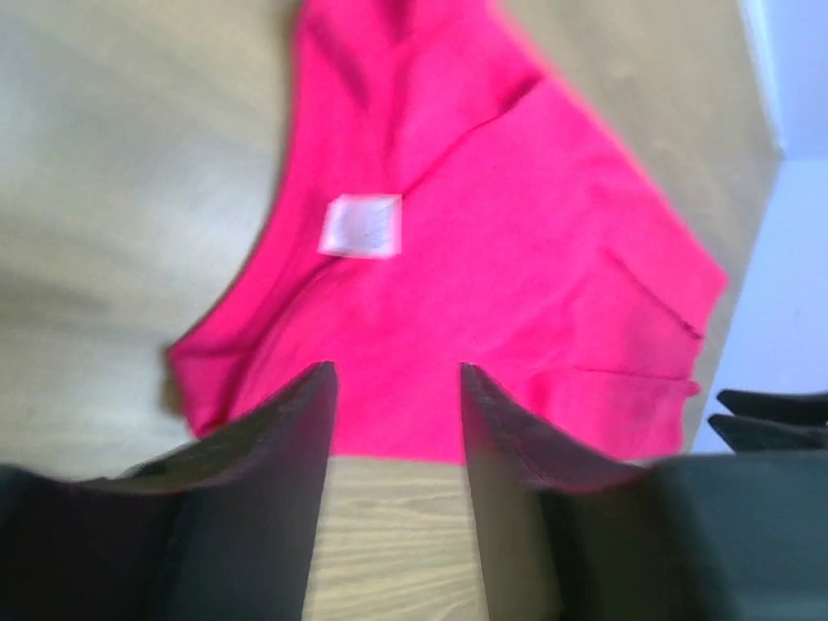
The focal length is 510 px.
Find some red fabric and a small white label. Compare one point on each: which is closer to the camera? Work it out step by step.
Red fabric: pixel (547, 271), depth ≈ 35.8 cm
Small white label: pixel (360, 227), depth ≈ 22.7 cm
Comparison: 22.7 < 35.8
Closer to the camera: small white label
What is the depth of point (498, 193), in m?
0.307
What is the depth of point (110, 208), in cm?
17.4
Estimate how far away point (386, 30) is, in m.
0.228
